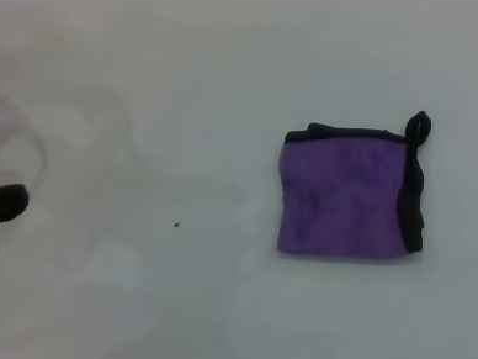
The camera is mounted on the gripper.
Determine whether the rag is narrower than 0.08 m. no
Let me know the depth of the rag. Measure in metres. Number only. 0.578
